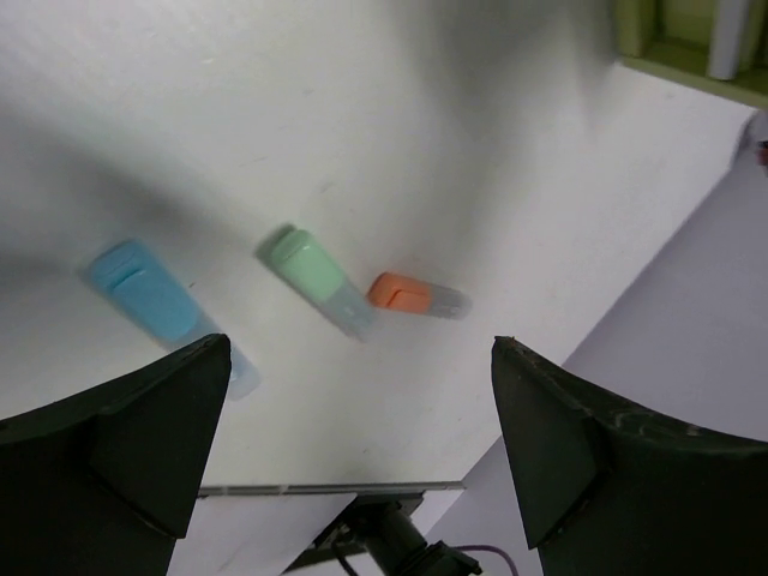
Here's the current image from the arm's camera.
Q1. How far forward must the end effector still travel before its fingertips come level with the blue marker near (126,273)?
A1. Depth-wise, along the approach, the blue marker near (126,273) lies in front of the fingers by 3.6 centimetres.

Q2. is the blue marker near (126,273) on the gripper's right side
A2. No

